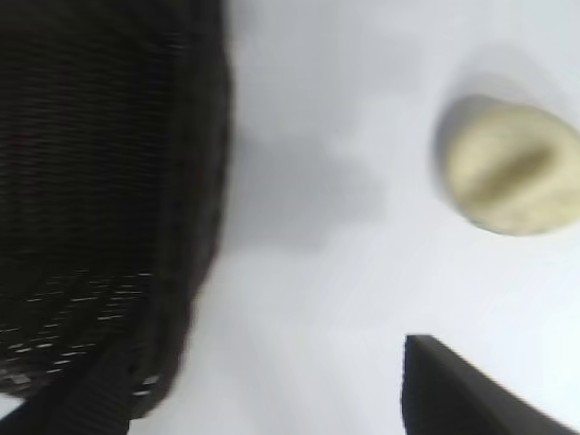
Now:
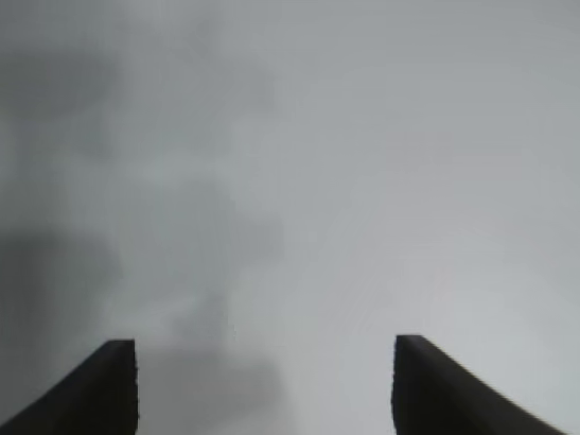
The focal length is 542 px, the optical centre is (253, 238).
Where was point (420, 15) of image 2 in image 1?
out of view
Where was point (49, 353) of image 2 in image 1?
out of view
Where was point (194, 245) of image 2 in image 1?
out of view
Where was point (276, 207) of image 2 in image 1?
out of view
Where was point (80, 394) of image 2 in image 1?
on the gripper
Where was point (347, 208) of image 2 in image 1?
out of view
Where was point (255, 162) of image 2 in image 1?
out of view
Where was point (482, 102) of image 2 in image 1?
out of view
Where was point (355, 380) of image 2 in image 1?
out of view
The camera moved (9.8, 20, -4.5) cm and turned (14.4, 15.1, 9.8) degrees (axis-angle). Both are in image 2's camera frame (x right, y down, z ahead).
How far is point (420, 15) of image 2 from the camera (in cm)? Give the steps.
In image 1: out of view, so can't triangulate
Estimated depth ≈ 31.8 cm
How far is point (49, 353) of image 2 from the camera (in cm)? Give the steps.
In image 1: out of view, so can't triangulate
Estimated depth ≈ 28.7 cm
